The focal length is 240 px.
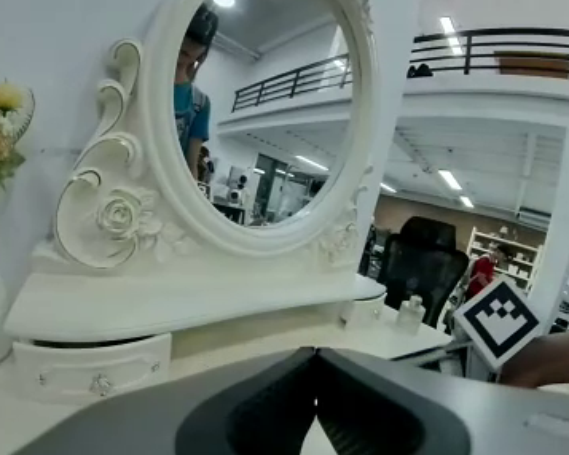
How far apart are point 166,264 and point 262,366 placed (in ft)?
1.114

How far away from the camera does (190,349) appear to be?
34.9cm

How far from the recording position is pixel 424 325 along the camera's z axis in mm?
614

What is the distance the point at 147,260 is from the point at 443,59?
3.645 meters

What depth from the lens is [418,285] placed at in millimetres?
1236

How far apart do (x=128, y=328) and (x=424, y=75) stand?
3.688 meters

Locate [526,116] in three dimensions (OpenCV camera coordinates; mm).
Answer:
(2197, -1067, 1471)

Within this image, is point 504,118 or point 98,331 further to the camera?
point 504,118

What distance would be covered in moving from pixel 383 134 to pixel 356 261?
1.331 feet

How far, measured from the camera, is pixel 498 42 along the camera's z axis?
1728mm

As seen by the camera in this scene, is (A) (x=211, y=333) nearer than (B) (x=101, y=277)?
No

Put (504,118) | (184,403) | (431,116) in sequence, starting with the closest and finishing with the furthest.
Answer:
(184,403) → (504,118) → (431,116)

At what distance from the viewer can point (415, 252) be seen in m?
1.301

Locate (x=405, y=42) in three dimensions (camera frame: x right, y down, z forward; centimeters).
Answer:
(41.0, -66.9, 66.9)

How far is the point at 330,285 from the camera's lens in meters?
0.548

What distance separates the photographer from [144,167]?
1.032 ft

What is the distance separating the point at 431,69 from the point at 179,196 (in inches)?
139.94

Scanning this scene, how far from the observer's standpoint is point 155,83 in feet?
0.938

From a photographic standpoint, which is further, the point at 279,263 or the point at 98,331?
the point at 279,263

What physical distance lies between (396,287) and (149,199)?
136.8cm

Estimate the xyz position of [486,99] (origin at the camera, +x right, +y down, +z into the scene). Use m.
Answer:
(1.975, -1.319, 1.755)

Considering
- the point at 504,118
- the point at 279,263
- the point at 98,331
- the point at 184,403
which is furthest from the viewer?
the point at 504,118

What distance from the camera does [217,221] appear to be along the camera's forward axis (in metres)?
0.399
